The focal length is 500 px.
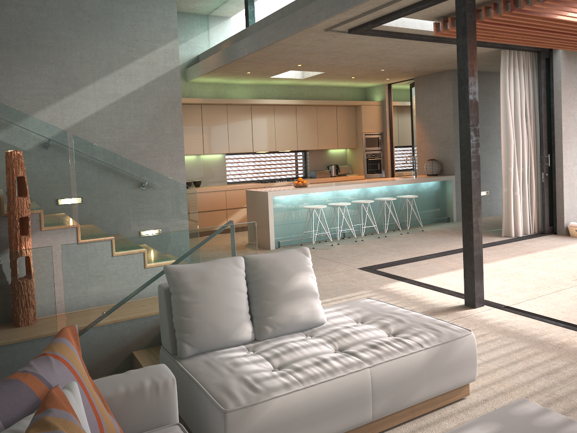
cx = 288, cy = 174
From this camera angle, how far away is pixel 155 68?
6758 millimetres

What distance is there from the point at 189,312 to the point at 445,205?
800 centimetres

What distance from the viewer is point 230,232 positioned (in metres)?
3.60

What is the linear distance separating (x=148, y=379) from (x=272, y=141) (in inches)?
329

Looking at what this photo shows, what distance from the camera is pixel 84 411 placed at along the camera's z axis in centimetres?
169

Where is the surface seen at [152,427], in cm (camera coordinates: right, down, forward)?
(-55, 101, 200)

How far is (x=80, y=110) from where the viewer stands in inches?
248

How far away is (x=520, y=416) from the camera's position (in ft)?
7.33

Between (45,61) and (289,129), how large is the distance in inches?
209

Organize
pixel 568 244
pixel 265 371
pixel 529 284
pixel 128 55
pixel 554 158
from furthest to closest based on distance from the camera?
1. pixel 554 158
2. pixel 568 244
3. pixel 128 55
4. pixel 529 284
5. pixel 265 371

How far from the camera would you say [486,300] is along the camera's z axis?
15.5ft

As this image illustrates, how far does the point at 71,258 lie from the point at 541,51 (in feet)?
24.8

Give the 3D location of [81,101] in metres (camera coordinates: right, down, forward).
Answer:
(-2.61, -0.93, 6.30)

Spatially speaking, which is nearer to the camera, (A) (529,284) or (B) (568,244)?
(A) (529,284)

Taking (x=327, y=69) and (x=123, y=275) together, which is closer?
(x=123, y=275)

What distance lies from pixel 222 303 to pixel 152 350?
0.89 m

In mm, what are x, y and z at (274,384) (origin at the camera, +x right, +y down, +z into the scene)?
(-64, 973, 2308)

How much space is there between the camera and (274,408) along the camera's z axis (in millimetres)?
2213

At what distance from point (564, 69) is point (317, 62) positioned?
12.7ft

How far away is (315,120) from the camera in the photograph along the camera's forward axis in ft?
35.3

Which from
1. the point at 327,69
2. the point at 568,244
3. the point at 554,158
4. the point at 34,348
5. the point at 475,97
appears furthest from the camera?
the point at 327,69

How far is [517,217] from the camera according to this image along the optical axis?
25.6 feet

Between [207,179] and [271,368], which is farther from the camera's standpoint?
[207,179]
